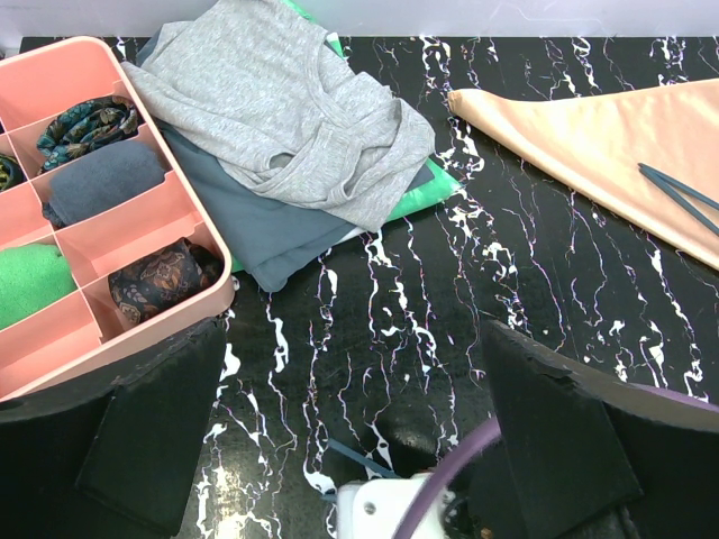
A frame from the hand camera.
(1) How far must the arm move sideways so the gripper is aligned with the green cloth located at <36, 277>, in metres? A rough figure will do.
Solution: For the green cloth located at <36, 277>: 0.26 metres left.
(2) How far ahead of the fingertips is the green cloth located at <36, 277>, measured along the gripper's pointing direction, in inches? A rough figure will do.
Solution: Roughly 5 inches ahead of the tips.
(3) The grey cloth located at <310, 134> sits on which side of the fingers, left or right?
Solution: It's left for the grey cloth located at <310, 134>.
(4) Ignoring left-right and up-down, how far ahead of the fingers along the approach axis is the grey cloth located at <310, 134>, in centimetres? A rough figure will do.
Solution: Close to 31 centimetres.
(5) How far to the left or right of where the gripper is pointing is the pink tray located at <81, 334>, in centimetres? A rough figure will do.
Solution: From here, 26 centimetres left.
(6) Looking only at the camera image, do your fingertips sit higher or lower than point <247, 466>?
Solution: In the camera image, the fingertips appear higher than point <247, 466>.
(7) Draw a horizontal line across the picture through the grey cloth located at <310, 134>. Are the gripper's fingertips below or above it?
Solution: The gripper's fingertips appear below the grey cloth located at <310, 134> in the picture.
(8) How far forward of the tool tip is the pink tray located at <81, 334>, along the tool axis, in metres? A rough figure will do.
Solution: Estimated 0.13 metres.
